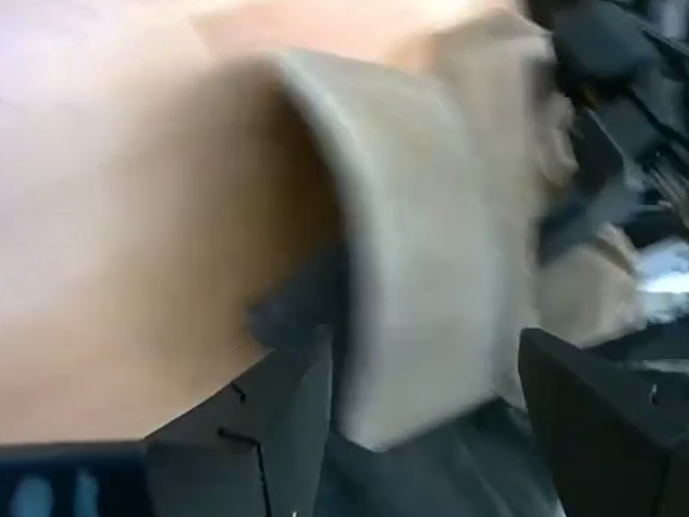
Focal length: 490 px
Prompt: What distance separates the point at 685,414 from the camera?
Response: 6.3 centimeters.

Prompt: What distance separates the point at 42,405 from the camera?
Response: 15.3 centimeters.

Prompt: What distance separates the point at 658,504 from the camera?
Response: 5.8 centimeters.

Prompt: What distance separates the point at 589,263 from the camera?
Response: 18.9 centimeters.

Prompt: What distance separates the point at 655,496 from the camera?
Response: 5.8 centimeters.

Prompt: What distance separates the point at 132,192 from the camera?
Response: 18.2 centimeters.

